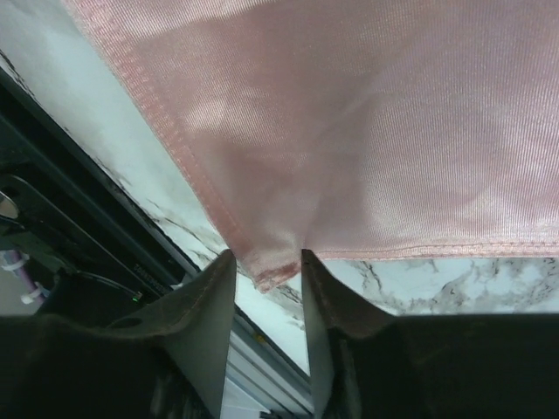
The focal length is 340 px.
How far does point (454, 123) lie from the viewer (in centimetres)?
10.0

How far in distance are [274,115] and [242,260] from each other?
0.077 meters

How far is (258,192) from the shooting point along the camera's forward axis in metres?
0.140

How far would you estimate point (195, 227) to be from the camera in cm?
17.2

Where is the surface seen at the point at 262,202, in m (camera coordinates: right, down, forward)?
(-0.008, -0.003, 0.144)

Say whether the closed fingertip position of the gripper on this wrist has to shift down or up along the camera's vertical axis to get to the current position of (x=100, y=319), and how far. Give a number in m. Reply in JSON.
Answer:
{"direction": "down", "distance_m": 0.042}

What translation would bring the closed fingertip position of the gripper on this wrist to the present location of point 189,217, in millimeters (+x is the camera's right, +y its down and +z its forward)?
(-39, -16, 18)

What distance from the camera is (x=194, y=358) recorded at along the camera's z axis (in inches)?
2.71

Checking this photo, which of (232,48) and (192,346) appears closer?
(192,346)

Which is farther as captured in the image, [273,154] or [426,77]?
[273,154]

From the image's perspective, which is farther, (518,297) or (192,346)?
(518,297)

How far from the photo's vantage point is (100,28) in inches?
3.88

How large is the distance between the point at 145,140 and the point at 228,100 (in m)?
0.044

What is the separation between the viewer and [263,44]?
9.6cm

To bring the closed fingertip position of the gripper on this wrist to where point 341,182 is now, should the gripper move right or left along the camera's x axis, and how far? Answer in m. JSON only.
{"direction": "right", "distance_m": 0.028}

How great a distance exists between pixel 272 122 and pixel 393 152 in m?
0.041

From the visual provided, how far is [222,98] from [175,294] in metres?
0.063

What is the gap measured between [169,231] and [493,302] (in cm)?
16.6

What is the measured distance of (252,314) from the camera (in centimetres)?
23.5

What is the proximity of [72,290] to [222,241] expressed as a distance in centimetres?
9.9

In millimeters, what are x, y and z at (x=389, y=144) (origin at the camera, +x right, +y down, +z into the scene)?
(35, -22, 111)

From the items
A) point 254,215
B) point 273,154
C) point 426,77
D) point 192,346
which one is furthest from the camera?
point 254,215

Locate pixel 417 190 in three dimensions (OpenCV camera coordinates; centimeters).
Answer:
(4.9, -0.7, 12.3)

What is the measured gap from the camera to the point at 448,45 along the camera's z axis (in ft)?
0.280

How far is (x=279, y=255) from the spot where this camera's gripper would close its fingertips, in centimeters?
1.5

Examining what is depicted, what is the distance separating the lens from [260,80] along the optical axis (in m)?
0.104

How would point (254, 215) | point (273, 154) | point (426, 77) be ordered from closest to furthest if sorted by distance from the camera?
1. point (426, 77)
2. point (273, 154)
3. point (254, 215)
